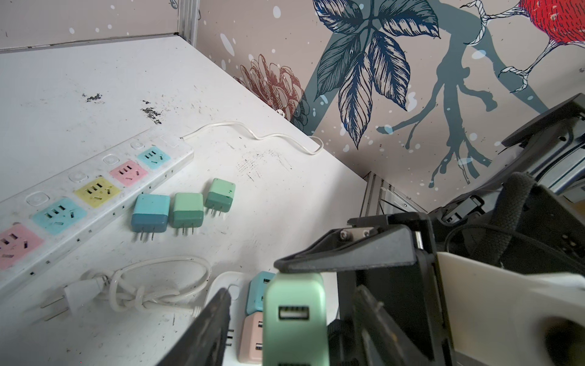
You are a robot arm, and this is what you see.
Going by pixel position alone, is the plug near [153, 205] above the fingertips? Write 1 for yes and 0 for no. 1
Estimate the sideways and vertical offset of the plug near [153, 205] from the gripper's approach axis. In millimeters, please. 193 mm to the left / 75 mm down
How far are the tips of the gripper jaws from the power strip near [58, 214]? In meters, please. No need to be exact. 0.31 m
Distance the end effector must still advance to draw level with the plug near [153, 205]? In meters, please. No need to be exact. 0.19 m
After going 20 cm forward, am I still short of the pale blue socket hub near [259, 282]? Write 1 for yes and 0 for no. 0
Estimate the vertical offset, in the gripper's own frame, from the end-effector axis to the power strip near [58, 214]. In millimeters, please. 53 mm down
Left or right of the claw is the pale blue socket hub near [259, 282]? Left
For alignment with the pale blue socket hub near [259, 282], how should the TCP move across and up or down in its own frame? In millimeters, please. 36 mm to the left / 128 mm down
